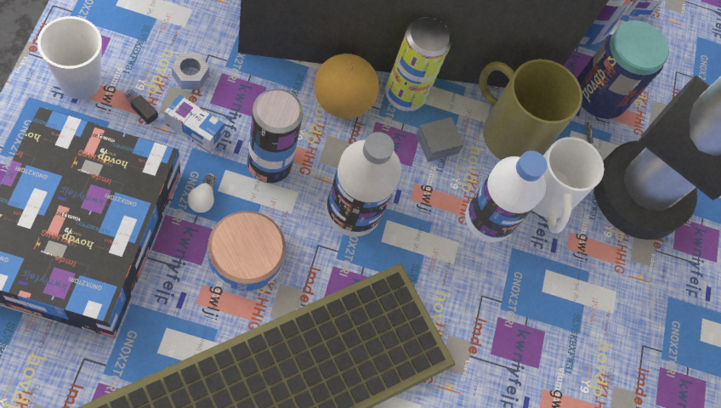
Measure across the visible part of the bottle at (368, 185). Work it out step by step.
Physical span ≈ 6.3 cm
Edges: (337, 170), (390, 196)
Span in pixels = sqrt((390 - 337)^2 + (196 - 170)^2) = 59 px
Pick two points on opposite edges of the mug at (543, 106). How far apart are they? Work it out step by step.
Physical span ≈ 10.8 cm
Edges: (490, 111), (581, 104)
Span in pixels = sqrt((581 - 490)^2 + (111 - 104)^2) = 91 px
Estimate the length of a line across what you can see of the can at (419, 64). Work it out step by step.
Physical span ≈ 5.0 cm
Edges: (398, 55), (437, 73)
Span in pixels = sqrt((437 - 398)^2 + (73 - 55)^2) = 43 px
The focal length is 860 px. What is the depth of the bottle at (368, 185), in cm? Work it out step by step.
Distance from the camera = focal length * physical span / span in pixels = 860 * 6.3 / 59 = 91.8 cm
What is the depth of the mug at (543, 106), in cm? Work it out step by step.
Distance from the camera = focal length * physical span / span in pixels = 860 * 10.8 / 91 = 102.1 cm
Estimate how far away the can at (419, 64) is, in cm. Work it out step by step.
Distance from the camera = focal length * physical span / span in pixels = 860 * 5.0 / 43 = 100.0 cm
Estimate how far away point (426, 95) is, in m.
1.06
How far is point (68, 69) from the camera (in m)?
0.94
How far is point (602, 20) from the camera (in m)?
1.11
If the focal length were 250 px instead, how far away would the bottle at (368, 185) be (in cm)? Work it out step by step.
Distance from the camera = focal length * physical span / span in pixels = 250 * 6.3 / 59 = 26.7 cm
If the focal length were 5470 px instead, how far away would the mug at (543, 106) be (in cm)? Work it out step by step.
Distance from the camera = focal length * physical span / span in pixels = 5470 * 10.8 / 91 = 649.2 cm
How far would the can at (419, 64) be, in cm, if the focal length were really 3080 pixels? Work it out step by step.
Distance from the camera = focal length * physical span / span in pixels = 3080 * 5.0 / 43 = 358.1 cm
